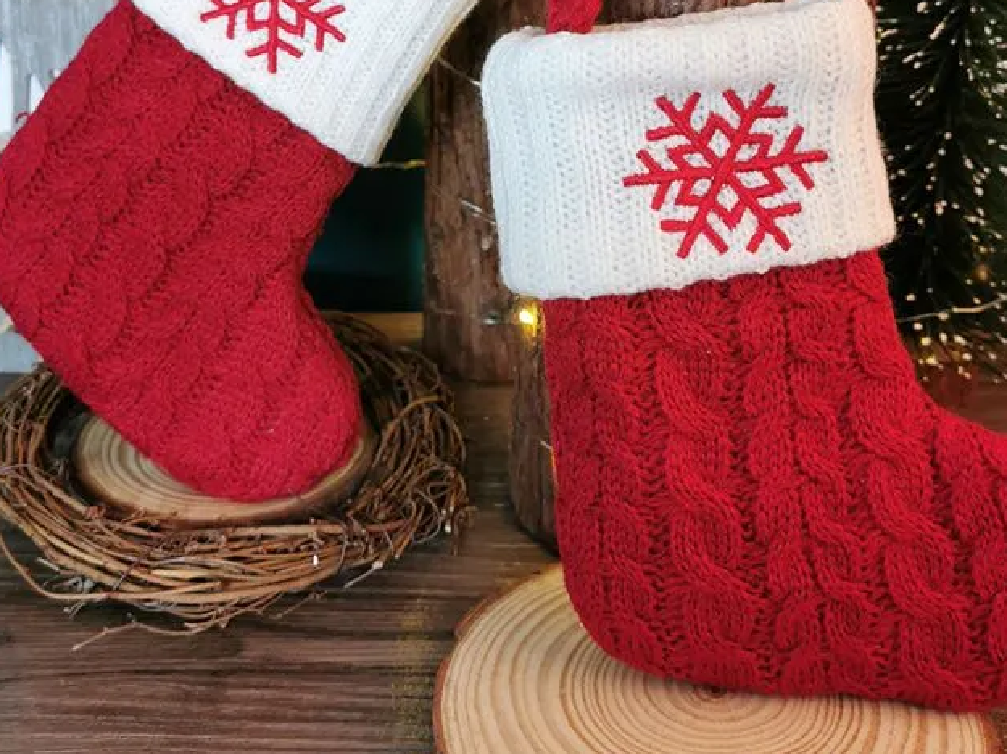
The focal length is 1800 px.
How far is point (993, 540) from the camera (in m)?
0.448
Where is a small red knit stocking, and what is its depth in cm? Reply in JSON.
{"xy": [761, 364], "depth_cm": 45.2}
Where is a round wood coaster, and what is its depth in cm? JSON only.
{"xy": [192, 506], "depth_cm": 54.2}
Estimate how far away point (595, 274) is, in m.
0.449
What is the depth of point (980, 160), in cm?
59.3
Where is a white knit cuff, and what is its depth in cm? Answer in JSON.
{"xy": [685, 147], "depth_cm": 44.5}
